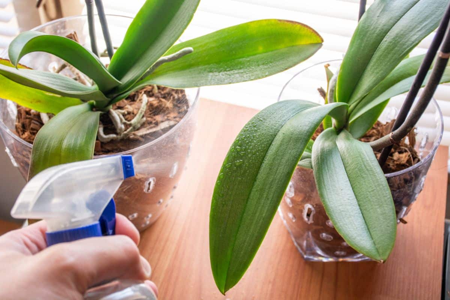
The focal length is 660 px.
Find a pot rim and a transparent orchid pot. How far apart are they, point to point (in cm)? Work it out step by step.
Pot rim: pixel (404, 170), depth ≈ 54.1 cm
Transparent orchid pot: pixel (303, 183), depth ≈ 56.8 cm
Gap across the image ≈ 8.0 cm
Depth gap = 56.8 - 54.1 = 2.7 cm
Total distance = √(gap across the image² + depth gap²) = √(8.0² + 2.7²) = 8.4 cm
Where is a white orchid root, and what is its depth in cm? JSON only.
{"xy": [122, 121], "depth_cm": 59.9}
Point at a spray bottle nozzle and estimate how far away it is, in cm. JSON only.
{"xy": [75, 197], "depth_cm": 44.8}
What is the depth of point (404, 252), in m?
0.672
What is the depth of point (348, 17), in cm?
78.3
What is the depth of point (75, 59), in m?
0.543
